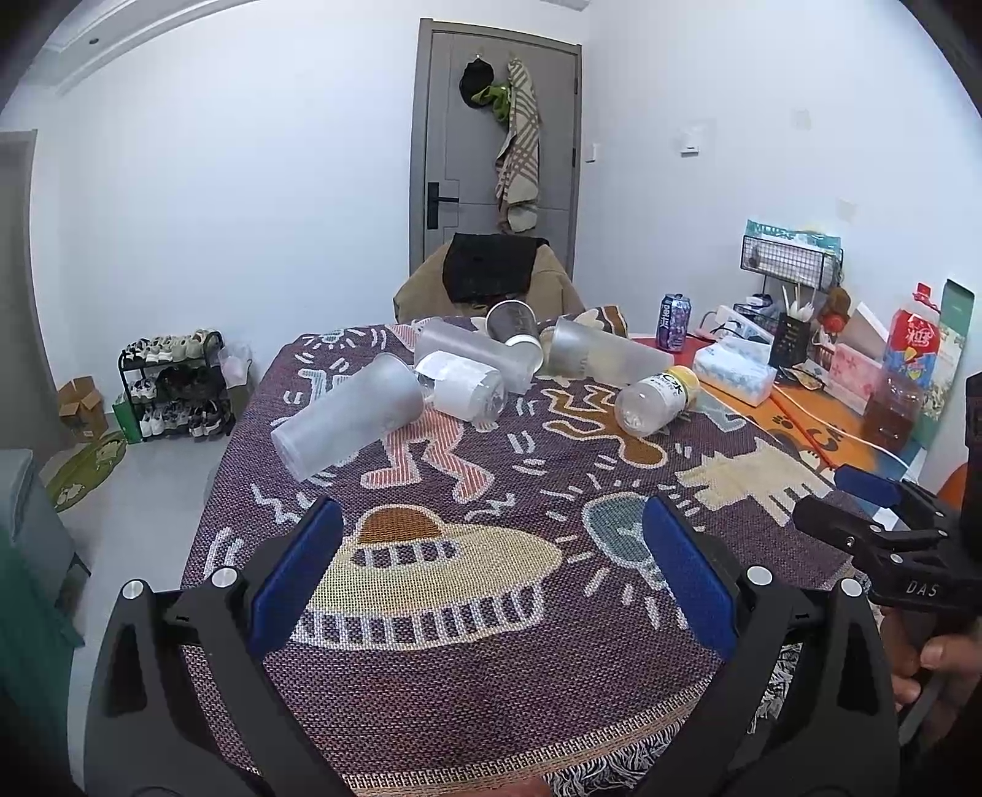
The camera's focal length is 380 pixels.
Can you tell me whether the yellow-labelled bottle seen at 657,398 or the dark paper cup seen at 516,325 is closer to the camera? the yellow-labelled bottle
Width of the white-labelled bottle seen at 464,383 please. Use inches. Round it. 3 in
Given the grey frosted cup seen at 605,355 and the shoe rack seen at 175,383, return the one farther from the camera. the shoe rack
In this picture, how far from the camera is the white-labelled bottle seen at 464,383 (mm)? 420 mm
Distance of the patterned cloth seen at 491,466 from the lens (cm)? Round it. 37 cm
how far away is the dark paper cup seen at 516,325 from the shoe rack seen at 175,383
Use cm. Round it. 187 cm
